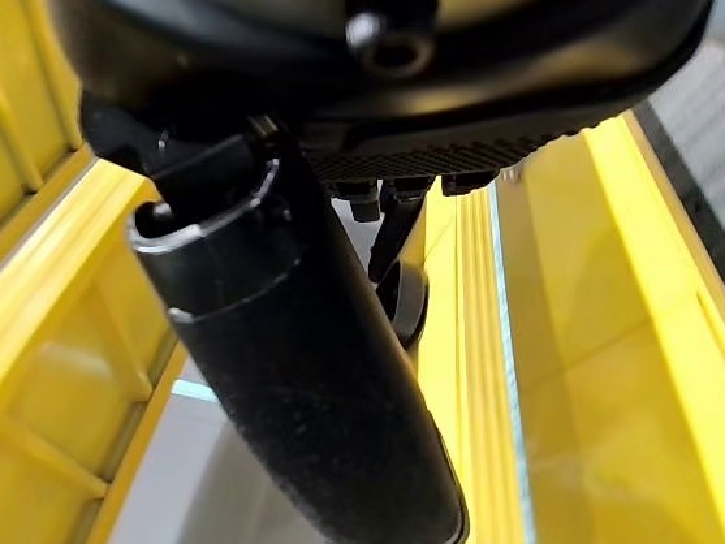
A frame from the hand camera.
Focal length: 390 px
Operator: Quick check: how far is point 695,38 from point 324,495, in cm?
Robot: 9.7
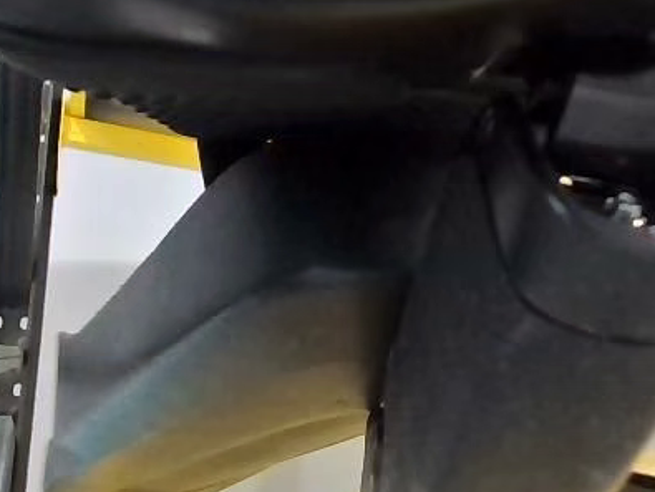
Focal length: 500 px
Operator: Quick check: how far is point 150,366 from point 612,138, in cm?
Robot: 10.7
